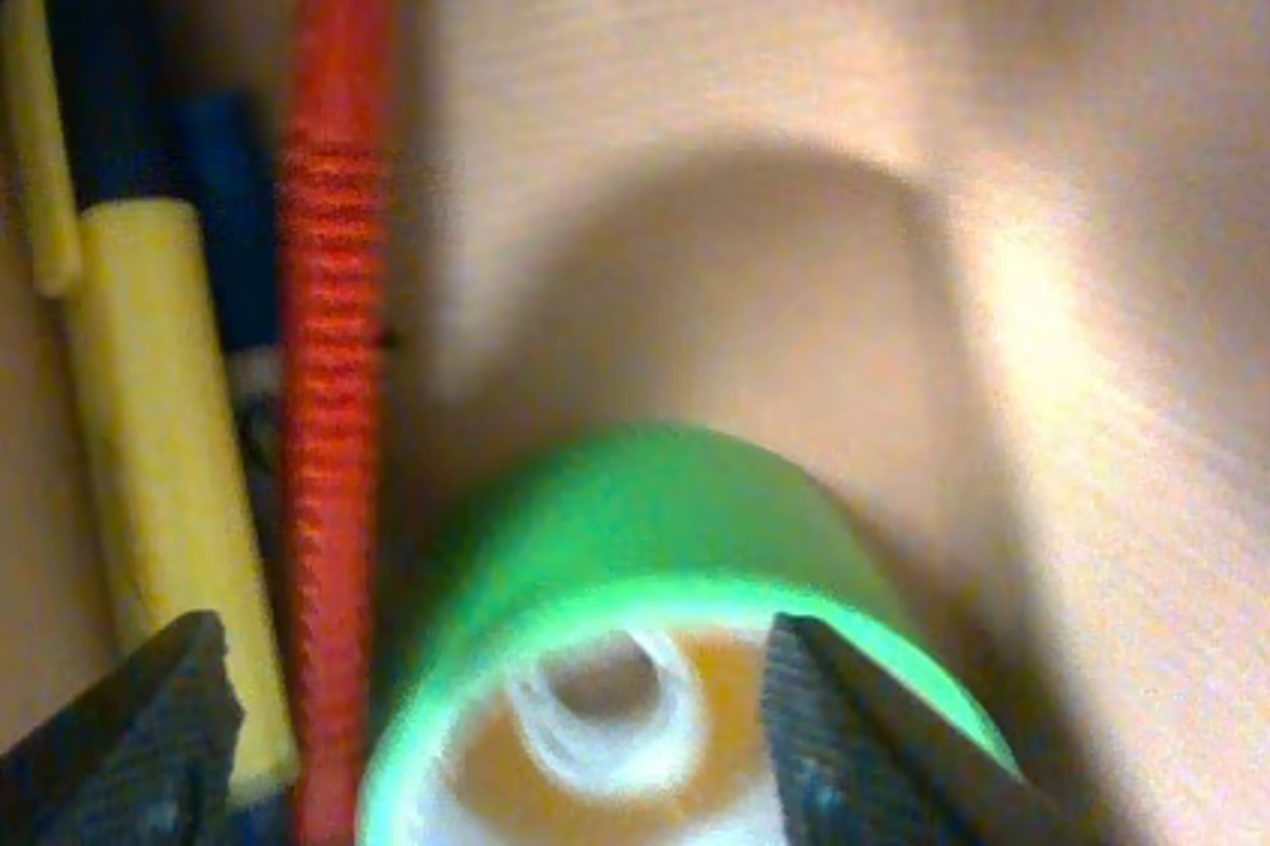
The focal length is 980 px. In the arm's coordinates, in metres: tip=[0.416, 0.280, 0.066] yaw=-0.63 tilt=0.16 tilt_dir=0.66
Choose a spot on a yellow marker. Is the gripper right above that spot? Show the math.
Yellow marker: at (169, 457)
Where the gripper would land: (487, 394)
Offset right in the picture ≈ -0.041 m
Offset up in the picture ≈ 0.006 m, after correcting for the viewing angle (in raw pixels, the point is below the landing spot)
Picture right, in the arm's axes = (cos(yaw), sin(yaw)) = (cos(-0.63), sin(-0.63)) = (0.808, -0.589)
Picture up, in the arm's axes = (-sin(yaw), cos(yaw)) = (0.589, 0.808)
Move = offset right × picture right + offset up × picture up = -0.041 × (0.808, -0.589) + 0.006 × (0.589, 0.808) = (-0.030, 0.029) m
New position = tip + move = (0.416, 0.280) + (-0.030, 0.029) = (0.386, 0.309) m
Distance to move = √((-0.030)² + 0.029²) = 0.042 m
Lined up (within 0.02 m)? 0.042 ≥ 0.02, so no
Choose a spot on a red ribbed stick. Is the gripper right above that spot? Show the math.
Red ribbed stick: at (331, 307)
Where the gripper would land: (487, 394)
Offset right in the picture ≈ -0.021 m
Offset up in the picture ≈ 0.023 m
Picture right, in the arm's axes = (cos(yaw), sin(yaw)) = (cos(-0.63), sin(-0.63)) = (0.808, -0.589)
Picture up, in the arm's axes = (-sin(yaw), cos(yaw)) = (0.589, 0.808)
Move = offset right × picture right + offset up × picture up = -0.021 × (0.808, -0.589) + 0.023 × (0.589, 0.808) = (-0.003, 0.031) m
New position = tip + move = (0.416, 0.280) + (-0.003, 0.031) = (0.413, 0.311) m
Distance to move = √((-0.003)² + 0.031²) = 0.031 m
Lined up (within 0.02 m)? 0.031 ≥ 0.02, so no
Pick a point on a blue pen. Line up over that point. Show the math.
Blue pen: at (229, 217)
Where the gripper would land: (487, 394)
Offset right in the picture ≈ -0.037 m
Offset up in the picture ≈ 0.032 m
Picture right, in the arm's axes = (cos(yaw), sin(yaw)) = (cos(-0.63), sin(-0.63)) = (0.808, -0.589)
Picture up, in the arm's axes = (-sin(yaw), cos(yaw)) = (0.589, 0.808)
Move = offset right × picture right + offset up × picture up = -0.037 × (0.808, -0.589) + 0.032 × (0.589, 0.808) = (-0.011, 0.048) m
New position = tip + move = (0.416, 0.280) + (-0.011, 0.048) = (0.405, 0.328) m
Distance to move = √((-0.011)² + 0.048²) = 0.049 m
Lined up to begin with (within 0.02 m)? 0.049 ≥ 0.02, so no
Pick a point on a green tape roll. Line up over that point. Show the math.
Green tape roll: at (650, 562)
Where the gripper would land: (487, 394)
Offset right in the picture ≈ 0.020 m
Offset up in the picture ≈ -0.007 m
Picture right, in the arm's axes = (cos(yaw), sin(yaw)) = (cos(-0.63), sin(-0.63)) = (0.808, -0.589)
Picture up, in the arm's axes = (-sin(yaw), cos(yaw)) = (0.589, 0.808)
Move = offset right × picture right + offset up × picture up = 0.020 × (0.808, -0.589) + (-0.007) × (0.589, 0.808) = (0.012, -0.017) m
New position = tip + move = (0.416, 0.280) + (0.012, -0.017) = (0.428, 0.263) m
Distance to move = √(0.012² + (-0.017)²) = 0.021 m
Lined up to begin with (within 0.02 m)? 0.021 ≥ 0.02, so no
